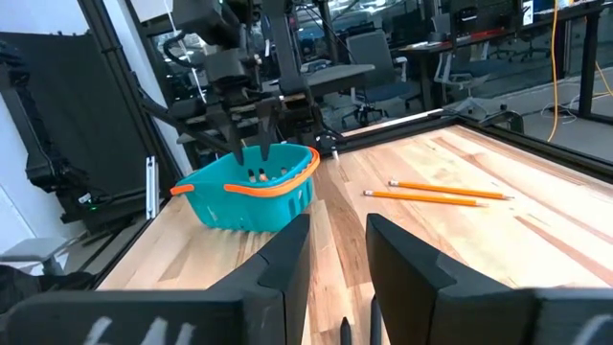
Q1. What is the projected distance from the fingertips to the teal basket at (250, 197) along the approach direction?
A1. 0.319 meters

Q2. How far should you strafe to line up with the teal basket?
A2. left: 0.099 meters

